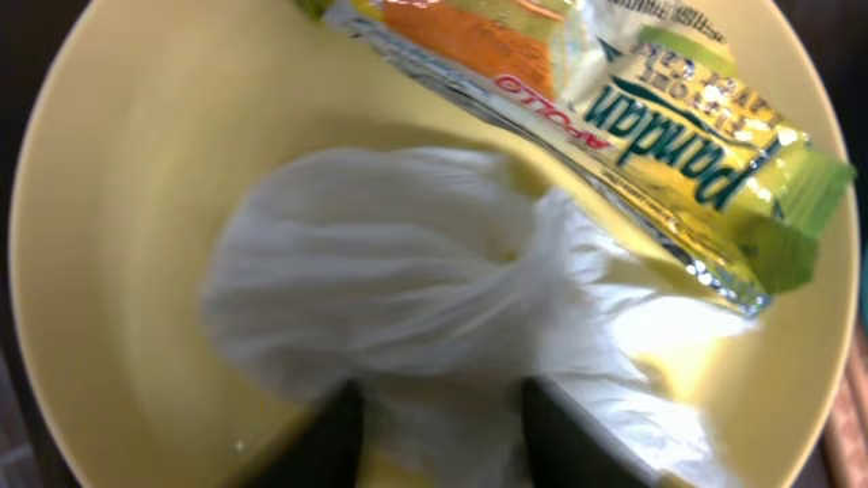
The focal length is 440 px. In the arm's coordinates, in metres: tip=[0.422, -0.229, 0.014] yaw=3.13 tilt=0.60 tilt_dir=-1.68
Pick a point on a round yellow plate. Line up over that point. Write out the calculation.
Round yellow plate: pixel (200, 88)
Where the gripper would land: (432, 400)
Error right in the picture ≈ -0.061 m
Error up in the picture ≈ 0.075 m
Picture right, in the arm's axes = (cos(yaw), sin(yaw)) = (cos(3.13), sin(3.13)) = (-1.000, 0.012)
Picture up, in the arm's axes = (-sin(yaw), cos(yaw)) = (-0.012, -1.000)
Move = error right × picture right + error up × picture up = -0.061 × (-1.000, 0.012) + 0.075 × (-0.012, -1.000) = (0.060, -0.076) m
New position = tip + move = (0.422, -0.229) + (0.060, -0.076) = (0.482, -0.305) m
Distance to move = √(0.060² + (-0.076)²) = 0.097 m
Already lined up (within 0.02 m)? 0.097 ≥ 0.02, so no
